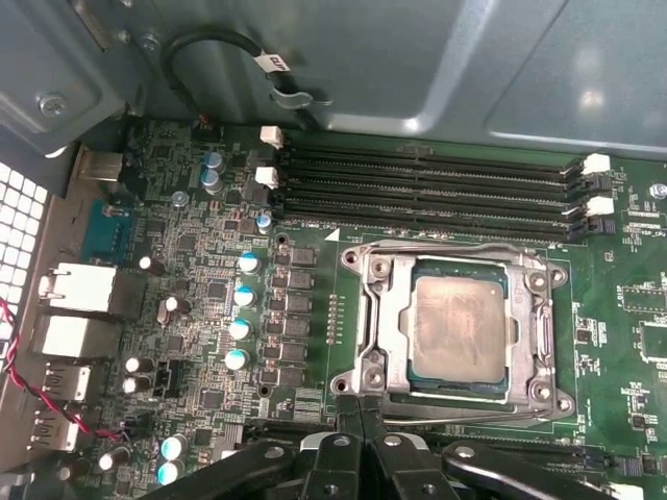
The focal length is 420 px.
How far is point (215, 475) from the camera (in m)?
0.094
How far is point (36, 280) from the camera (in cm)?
14.9
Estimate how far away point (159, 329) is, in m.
0.178
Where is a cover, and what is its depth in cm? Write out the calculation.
Position in the image: (455, 328)
Edge pixels: (456, 277), (456, 381)
Apparent size = 381 - 277 = 104 px
Physical size ≈ 4.3 cm
Distance = focal length · physical size / apparent size = 420 · 4.3 / 104 = 17.4 cm
